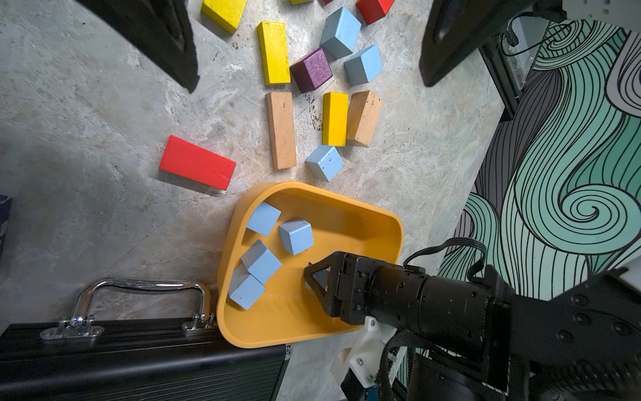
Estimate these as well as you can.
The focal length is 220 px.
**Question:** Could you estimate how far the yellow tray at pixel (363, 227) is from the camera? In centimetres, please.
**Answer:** 36.8

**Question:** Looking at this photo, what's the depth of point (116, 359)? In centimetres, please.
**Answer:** 17.4

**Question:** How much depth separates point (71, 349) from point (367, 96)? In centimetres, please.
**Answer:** 11.3

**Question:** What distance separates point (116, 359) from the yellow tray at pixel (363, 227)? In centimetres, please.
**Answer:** 31.2

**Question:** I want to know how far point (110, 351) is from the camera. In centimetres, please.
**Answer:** 17.7

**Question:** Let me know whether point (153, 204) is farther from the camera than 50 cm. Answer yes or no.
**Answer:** No

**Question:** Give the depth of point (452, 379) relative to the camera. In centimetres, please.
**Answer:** 16.1

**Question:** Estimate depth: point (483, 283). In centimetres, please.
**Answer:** 18.0

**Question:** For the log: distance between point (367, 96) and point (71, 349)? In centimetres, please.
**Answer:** 35.3

